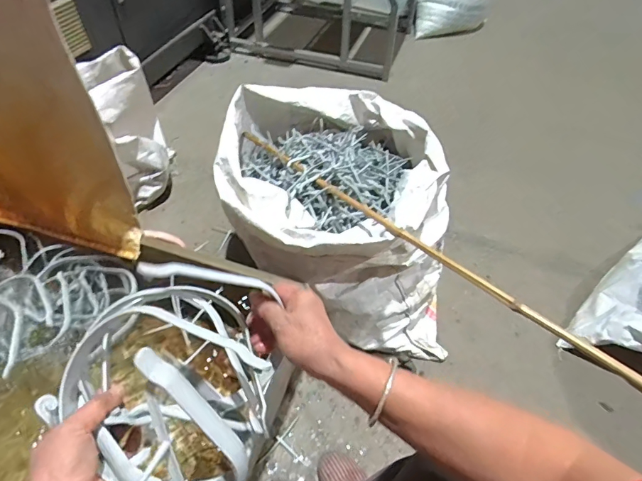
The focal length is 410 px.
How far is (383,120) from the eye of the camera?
1068mm

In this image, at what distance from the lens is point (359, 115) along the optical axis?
3.655 ft

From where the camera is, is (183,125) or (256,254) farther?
(183,125)

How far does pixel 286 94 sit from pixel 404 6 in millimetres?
1602

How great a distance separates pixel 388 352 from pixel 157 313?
2.331 feet

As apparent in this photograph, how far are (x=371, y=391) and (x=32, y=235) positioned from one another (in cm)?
95.1

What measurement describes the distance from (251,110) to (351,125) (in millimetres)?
262

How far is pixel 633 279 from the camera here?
1.036 m

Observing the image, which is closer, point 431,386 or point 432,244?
point 431,386

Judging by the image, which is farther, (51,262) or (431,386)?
(51,262)

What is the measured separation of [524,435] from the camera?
31.5 cm

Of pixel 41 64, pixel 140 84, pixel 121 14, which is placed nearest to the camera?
pixel 41 64

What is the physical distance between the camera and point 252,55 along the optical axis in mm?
2041

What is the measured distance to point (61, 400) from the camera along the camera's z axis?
1.175 ft

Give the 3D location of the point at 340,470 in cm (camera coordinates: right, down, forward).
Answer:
(3.8, 45.1, 80.5)

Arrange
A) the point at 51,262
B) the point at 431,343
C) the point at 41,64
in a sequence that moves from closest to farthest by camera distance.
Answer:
the point at 41,64
the point at 51,262
the point at 431,343

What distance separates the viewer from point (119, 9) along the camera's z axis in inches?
55.63

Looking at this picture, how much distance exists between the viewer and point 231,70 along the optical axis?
1.976 meters

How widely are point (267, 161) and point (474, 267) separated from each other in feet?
2.219

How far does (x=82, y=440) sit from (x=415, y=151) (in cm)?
90.8

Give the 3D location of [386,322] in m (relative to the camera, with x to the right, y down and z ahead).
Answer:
(0.155, 0.194, 0.970)

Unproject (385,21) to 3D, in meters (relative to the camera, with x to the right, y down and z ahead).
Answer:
(0.270, -0.920, 1.720)

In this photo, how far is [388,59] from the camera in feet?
6.146
